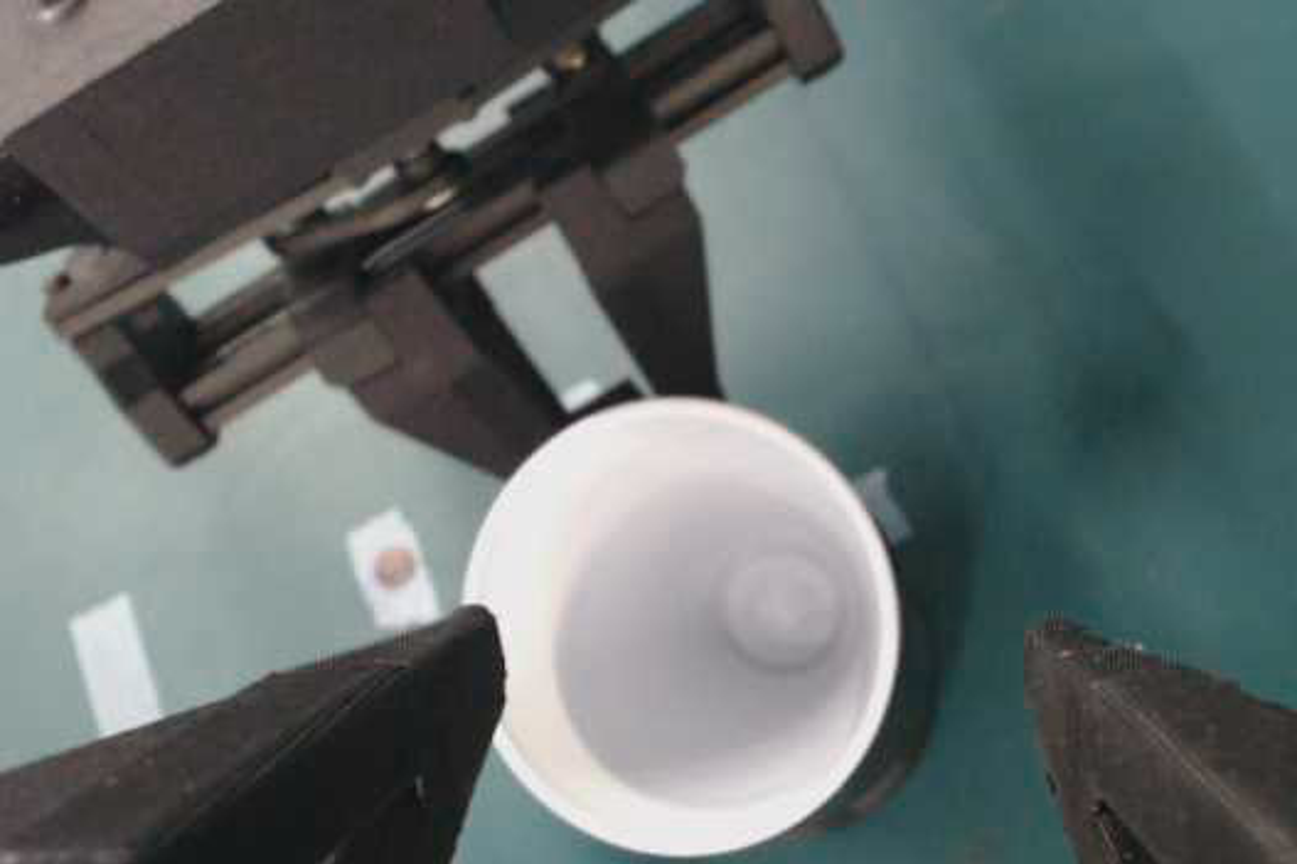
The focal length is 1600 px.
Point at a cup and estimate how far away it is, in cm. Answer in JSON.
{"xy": [692, 641], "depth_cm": 35.0}
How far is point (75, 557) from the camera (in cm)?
42.6
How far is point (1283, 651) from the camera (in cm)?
33.9
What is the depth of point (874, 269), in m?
0.384
